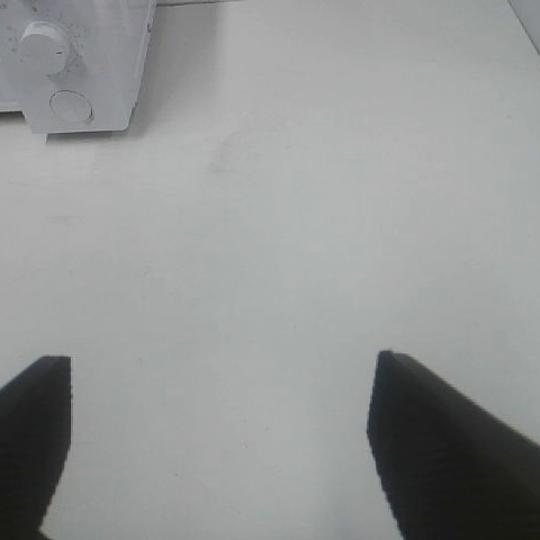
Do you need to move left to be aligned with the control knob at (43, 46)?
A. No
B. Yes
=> B
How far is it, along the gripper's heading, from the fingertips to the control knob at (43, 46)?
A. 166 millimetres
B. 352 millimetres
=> B
